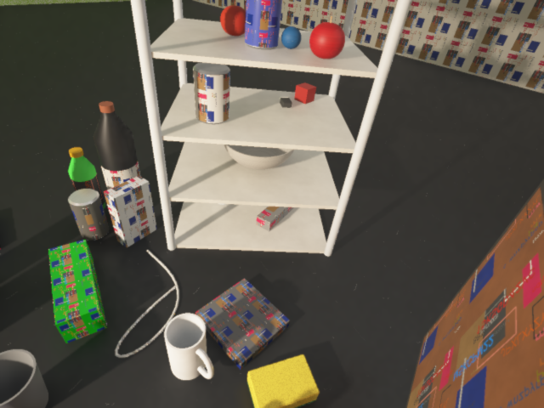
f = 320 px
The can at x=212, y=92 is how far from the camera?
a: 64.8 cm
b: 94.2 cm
a
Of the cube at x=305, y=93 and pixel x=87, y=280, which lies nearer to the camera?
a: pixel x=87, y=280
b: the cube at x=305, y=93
a
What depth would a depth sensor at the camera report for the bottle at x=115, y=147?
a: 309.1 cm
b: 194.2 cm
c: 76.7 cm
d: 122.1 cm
c
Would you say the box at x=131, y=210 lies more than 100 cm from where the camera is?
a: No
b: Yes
a
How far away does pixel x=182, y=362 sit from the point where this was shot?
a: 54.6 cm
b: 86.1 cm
a
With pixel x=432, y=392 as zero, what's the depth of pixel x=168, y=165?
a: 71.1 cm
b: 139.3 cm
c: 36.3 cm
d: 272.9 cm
a
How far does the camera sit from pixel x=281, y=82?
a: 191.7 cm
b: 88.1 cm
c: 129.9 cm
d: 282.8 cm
a
